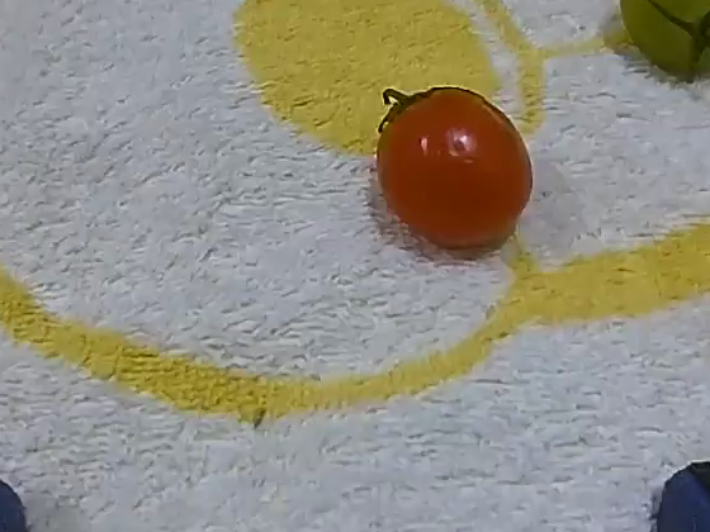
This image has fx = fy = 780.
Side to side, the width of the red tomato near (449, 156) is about 2.6 cm.
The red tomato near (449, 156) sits 12.5 cm from the camera.
